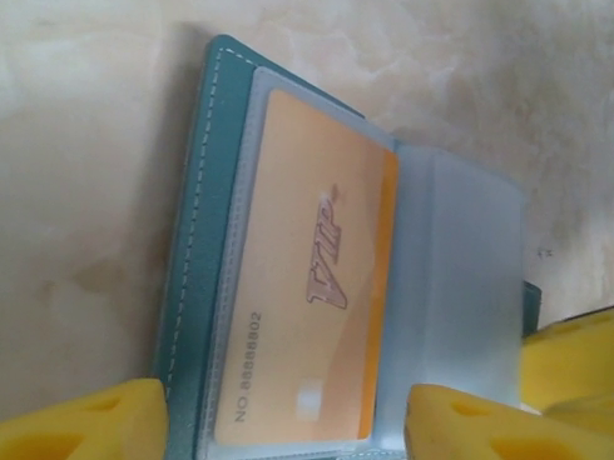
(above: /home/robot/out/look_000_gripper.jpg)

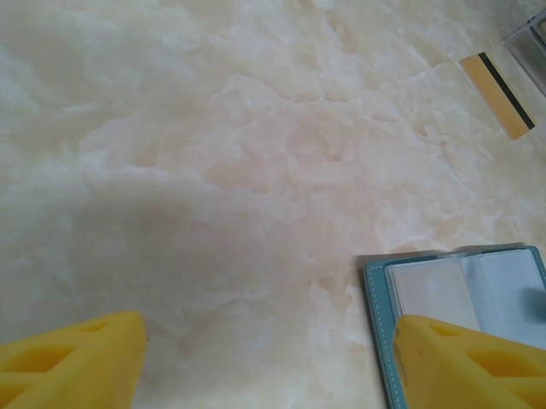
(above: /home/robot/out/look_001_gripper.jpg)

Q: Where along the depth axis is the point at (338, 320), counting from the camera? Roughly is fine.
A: 172 mm.
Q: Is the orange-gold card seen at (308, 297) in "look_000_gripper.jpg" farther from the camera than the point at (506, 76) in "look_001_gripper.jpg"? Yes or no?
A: No.
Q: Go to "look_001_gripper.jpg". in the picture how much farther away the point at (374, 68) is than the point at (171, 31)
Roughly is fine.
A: 59 mm.
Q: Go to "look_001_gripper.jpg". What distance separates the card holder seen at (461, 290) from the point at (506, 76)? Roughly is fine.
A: 248 mm.
